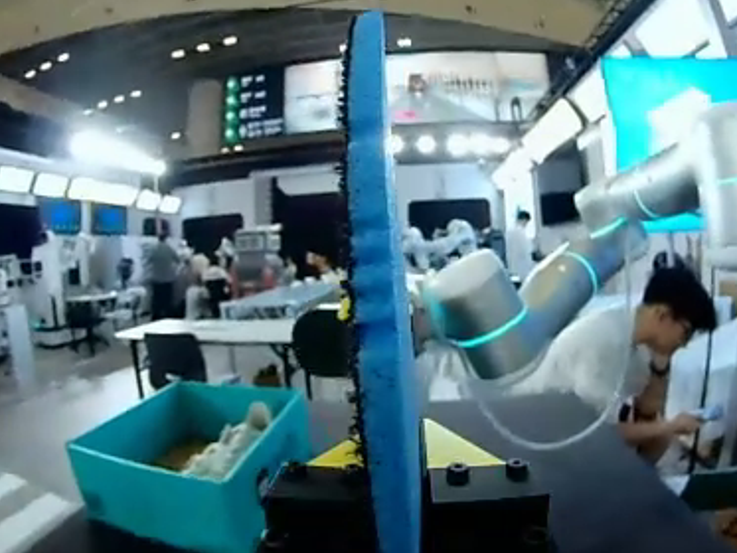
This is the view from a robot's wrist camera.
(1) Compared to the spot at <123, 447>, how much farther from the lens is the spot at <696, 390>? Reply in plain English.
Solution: The range offset of the spot at <696, 390> beyond the spot at <123, 447> is 0.84 m.
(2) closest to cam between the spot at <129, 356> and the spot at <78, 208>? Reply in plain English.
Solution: Looking at the spot at <129, 356> and the spot at <78, 208>, what sits nearer the lens is the spot at <129, 356>.
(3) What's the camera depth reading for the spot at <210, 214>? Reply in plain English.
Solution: The estimated depth of the spot at <210, 214> from the camera is 6.90 m.
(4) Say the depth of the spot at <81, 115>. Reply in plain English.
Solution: The distance from the camera to the spot at <81, 115> comes out to 5.67 m.
